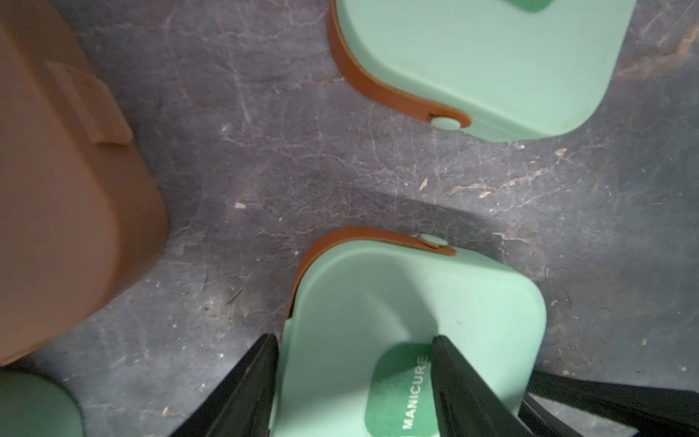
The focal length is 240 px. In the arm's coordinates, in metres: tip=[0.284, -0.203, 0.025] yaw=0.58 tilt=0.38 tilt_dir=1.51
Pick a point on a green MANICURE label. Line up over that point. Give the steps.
Green MANICURE label: at (393, 378)
Spot straight below the gripper: (351, 351)
Offset right in the image: about 0.014 m
Offset up in the image: about -0.007 m
Image right, in the arm's axes = (cos(yaw), sin(yaw)) = (cos(0.58), sin(0.58)) = (0.836, 0.548)
Image up, in the arm's axes = (-sin(yaw), cos(yaw)) = (-0.548, 0.836)
Move = offset right * image right + offset up * image up = 0.014 * (0.836, 0.548) + (-0.007) * (-0.548, 0.836) = (0.016, 0.002) m
New position = tip + move = (0.284, -0.203) + (0.016, 0.002) = (0.300, -0.201) m
Length of the move = sqrt(0.016^2 + 0.002^2) = 0.016 m
Lined up before moving (within 0.02 m)? 0.016 < 0.02, so yes
